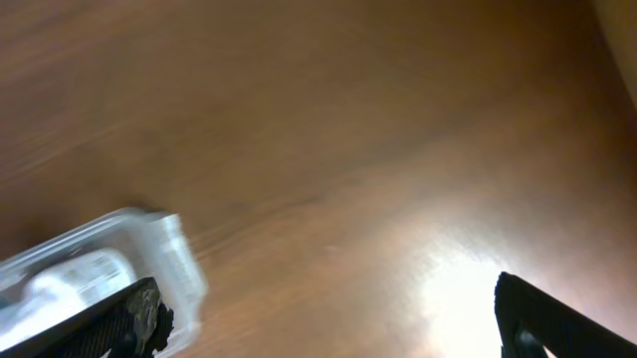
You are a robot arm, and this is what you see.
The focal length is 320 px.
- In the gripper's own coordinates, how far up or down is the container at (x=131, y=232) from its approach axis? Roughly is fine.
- 138 millimetres down
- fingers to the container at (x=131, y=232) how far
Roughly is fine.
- approximately 346 millimetres
